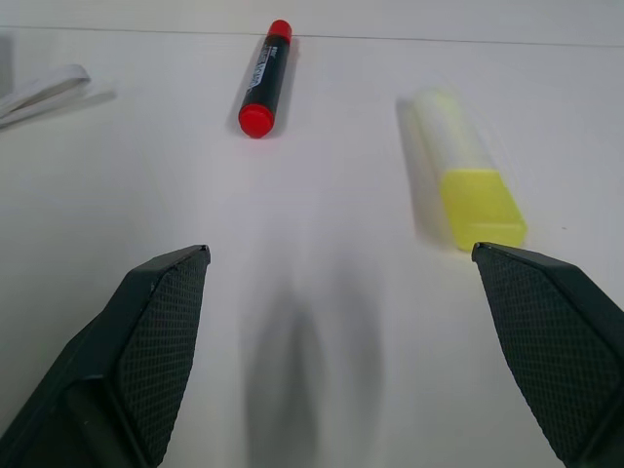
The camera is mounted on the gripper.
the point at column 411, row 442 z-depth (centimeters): 11
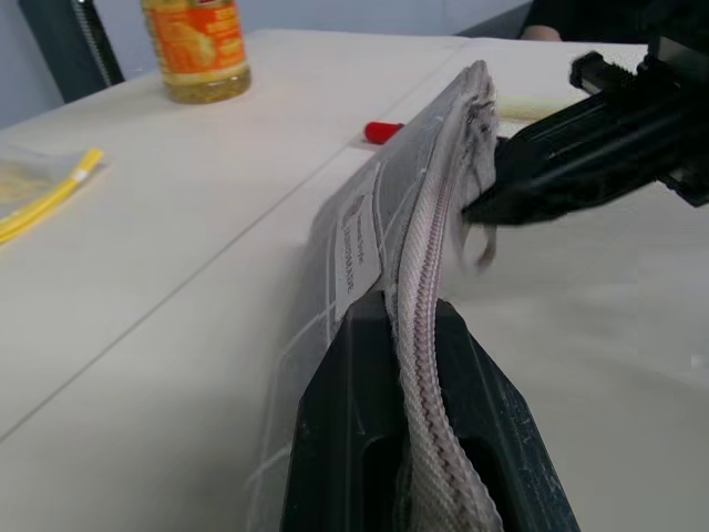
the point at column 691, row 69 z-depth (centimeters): 11
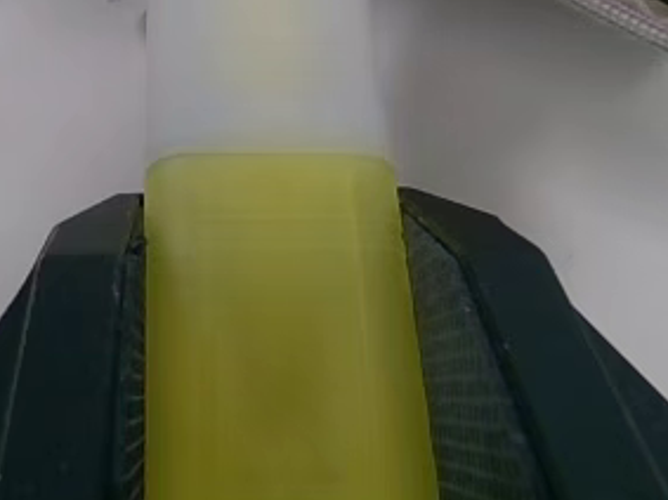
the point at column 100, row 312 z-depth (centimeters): 7
